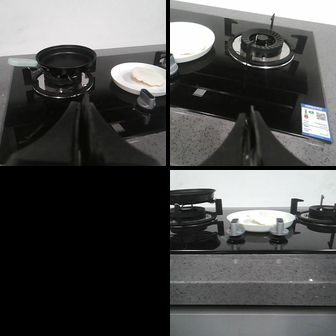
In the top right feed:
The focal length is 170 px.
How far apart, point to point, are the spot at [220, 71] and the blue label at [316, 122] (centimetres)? 21.3
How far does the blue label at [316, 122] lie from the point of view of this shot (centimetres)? 29.5
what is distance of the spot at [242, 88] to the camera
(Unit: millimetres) 337
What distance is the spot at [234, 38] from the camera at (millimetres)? 465
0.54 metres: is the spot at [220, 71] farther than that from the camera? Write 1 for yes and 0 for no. 0
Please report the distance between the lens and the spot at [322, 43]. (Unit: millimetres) 532
